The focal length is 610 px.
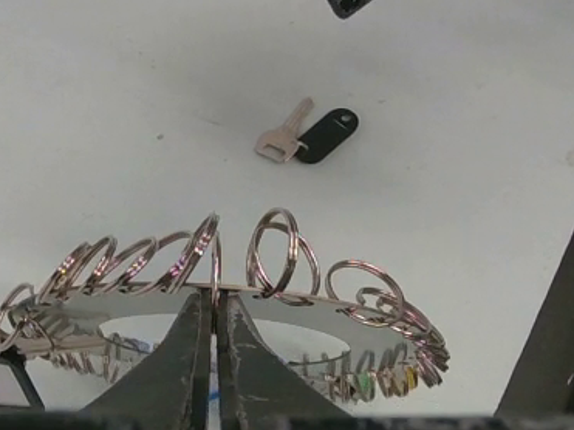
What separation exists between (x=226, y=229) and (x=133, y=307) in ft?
0.653

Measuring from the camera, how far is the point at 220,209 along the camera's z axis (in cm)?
36.8

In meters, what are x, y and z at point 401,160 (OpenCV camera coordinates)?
(0.070, -0.034, 0.386)

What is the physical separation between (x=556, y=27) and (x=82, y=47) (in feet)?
1.078

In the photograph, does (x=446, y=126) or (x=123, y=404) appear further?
(x=446, y=126)

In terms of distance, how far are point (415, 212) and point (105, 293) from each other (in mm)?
246

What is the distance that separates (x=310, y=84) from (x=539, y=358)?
8.50 inches

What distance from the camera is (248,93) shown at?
407 mm

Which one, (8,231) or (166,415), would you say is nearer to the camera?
(166,415)

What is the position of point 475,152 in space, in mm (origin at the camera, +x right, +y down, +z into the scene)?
(116, -38, 390)

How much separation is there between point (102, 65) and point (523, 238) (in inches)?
11.64

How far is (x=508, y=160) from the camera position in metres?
0.388

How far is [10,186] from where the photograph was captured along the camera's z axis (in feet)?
1.222

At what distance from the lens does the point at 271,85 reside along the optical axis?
40.9 cm

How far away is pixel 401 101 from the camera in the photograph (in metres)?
0.406

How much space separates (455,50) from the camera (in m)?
0.425

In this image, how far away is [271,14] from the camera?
0.437 m

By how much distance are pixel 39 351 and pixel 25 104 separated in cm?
26.5

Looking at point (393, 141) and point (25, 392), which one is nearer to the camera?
point (25, 392)

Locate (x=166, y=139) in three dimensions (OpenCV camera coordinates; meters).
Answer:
(-0.079, -0.049, 0.390)

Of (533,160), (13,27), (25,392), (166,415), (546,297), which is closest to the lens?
(166,415)

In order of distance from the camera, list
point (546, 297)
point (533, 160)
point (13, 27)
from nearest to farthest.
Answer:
point (546, 297) < point (533, 160) < point (13, 27)

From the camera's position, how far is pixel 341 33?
0.429 m
